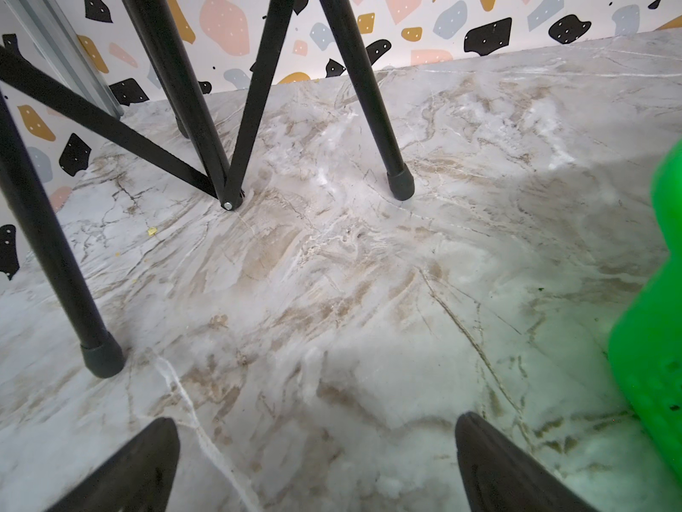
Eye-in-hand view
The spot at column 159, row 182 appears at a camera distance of 27 cm.
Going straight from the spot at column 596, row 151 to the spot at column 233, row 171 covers 29 cm.
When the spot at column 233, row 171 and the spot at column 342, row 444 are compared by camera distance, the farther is the spot at column 233, row 171.
